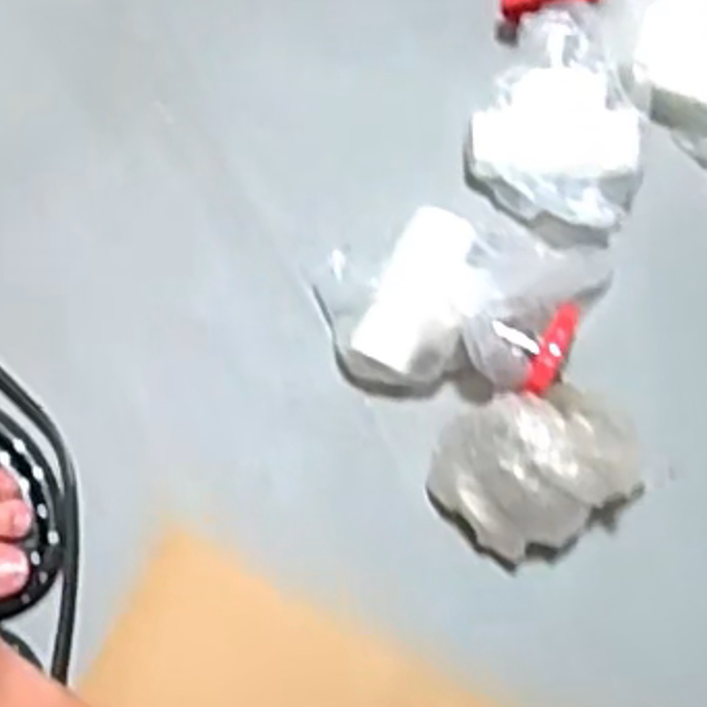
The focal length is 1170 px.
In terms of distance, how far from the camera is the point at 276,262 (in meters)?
0.528

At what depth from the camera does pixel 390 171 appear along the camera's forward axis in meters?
0.533

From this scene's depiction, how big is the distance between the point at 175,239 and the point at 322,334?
79 mm

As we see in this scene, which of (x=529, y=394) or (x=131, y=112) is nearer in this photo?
(x=529, y=394)

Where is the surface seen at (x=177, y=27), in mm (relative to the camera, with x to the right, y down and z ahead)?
(-83, -153, 546)

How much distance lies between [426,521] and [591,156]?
0.572 feet

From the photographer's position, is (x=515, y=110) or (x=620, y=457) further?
(x=515, y=110)

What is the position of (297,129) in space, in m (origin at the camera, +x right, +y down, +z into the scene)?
(-0.026, -0.103, 0.535)

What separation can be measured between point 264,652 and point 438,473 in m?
0.104

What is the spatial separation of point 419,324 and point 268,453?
8.9 centimetres

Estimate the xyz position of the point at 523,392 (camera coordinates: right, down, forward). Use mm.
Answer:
(70, 16, 485)

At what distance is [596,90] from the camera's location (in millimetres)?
509

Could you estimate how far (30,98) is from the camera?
53.7cm

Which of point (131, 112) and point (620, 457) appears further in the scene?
point (131, 112)

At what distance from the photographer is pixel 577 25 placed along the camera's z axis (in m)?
0.492

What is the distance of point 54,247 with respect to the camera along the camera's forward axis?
52.3cm

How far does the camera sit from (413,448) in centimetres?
52.3

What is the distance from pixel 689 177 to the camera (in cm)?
53.6

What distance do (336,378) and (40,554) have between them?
0.146 m

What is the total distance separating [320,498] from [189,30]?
22.6 cm

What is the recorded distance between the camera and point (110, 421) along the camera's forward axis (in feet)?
1.685
